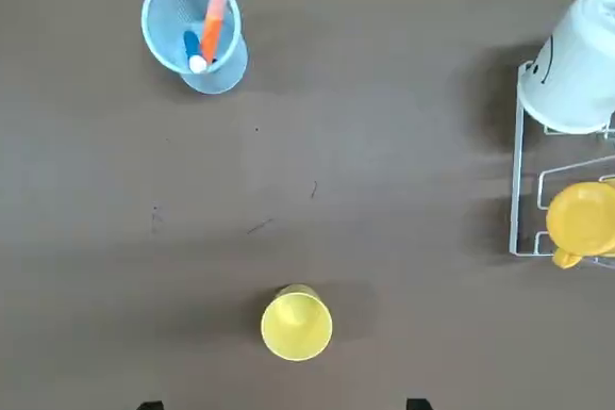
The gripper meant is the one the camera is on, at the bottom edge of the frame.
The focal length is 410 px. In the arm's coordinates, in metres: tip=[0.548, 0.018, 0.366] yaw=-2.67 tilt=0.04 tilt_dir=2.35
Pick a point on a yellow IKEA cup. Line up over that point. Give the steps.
Yellow IKEA cup: pixel (297, 320)
Going straight down, the gripper lands at: (302, 256)
Error right in the image ≈ -0.005 m
Error up in the image ≈ -0.066 m
Image right, in the arm's axes = (cos(yaw), sin(yaw)) = (cos(-2.67), sin(-2.67)) = (-0.891, -0.454)
Image up, in the arm's axes = (-sin(yaw), cos(yaw)) = (0.454, -0.891)
Move = error right × image right + error up × image up = -0.005 × (-0.891, -0.454) + (-0.066) × (0.454, -0.891) = (-0.026, 0.061) m
Target = tip + move = (0.548, 0.018) + (-0.026, 0.061) = (0.522, 0.079) m
Distance to move = √((-0.026)² + 0.061²) = 0.066 m
Lined up already (within 0.02 m)? 0.066 ≥ 0.02, so no
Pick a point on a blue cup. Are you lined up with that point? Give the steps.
Blue cup: pixel (167, 20)
Going straight down, the gripper lands at: (302, 256)
Error right in the image ≈ -0.129 m
Error up in the image ≈ 0.247 m
Image right, in the arm's axes = (cos(yaw), sin(yaw)) = (cos(-2.67), sin(-2.67)) = (-0.891, -0.454)
Image up, in the arm's axes = (-sin(yaw), cos(yaw)) = (0.454, -0.891)
Move = error right × image right + error up × image up = -0.129 × (-0.891, -0.454) + 0.247 × (0.454, -0.891) = (0.227, -0.162) m
Target = tip + move = (0.548, 0.018) + (0.227, -0.162) = (0.775, -0.144) m
Distance to move = √(0.227² + (-0.162)²) = 0.279 m
Lined up (within 0.02 m)? 0.279 ≥ 0.02, so no
